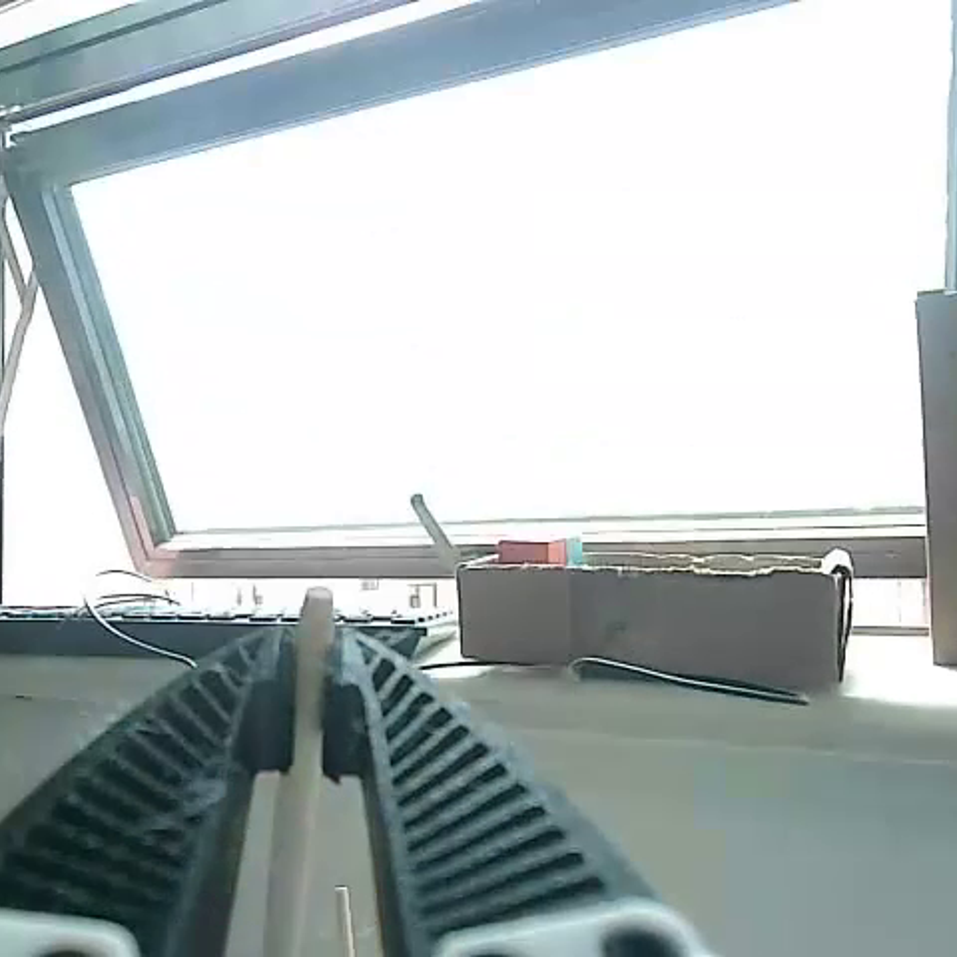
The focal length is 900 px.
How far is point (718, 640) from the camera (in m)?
0.417
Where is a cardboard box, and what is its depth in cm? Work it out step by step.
Location: (756, 619)
Edges: (461, 623), (850, 619)
Apparent size = √((850 - 461)² + (623 - 619)²) = 389 px
Actual size ≈ 18.2 cm
Depth = focal length × actual size / apparent size = 900 × 18.2 / 389 = 42.1 cm
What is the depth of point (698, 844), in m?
0.444
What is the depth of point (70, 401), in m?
0.893
